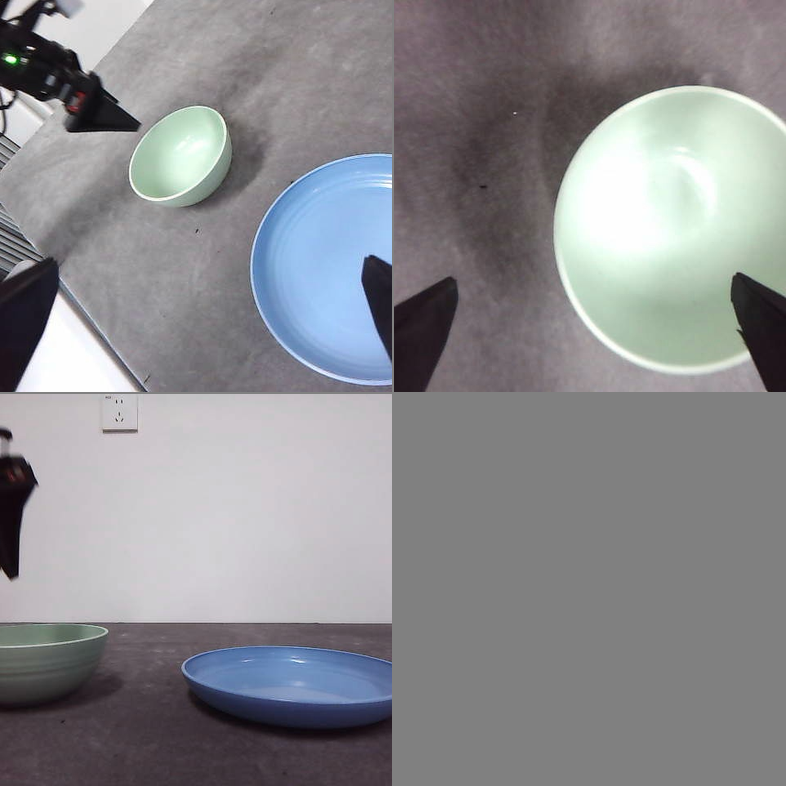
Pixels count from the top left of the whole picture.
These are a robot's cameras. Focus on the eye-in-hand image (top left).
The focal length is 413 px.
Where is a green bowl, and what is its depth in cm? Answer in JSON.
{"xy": [181, 156], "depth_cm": 55.0}
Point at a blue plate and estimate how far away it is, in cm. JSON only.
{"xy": [340, 245], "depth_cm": 37.3}
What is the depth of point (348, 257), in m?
0.364
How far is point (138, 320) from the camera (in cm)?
44.5
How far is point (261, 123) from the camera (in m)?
0.513
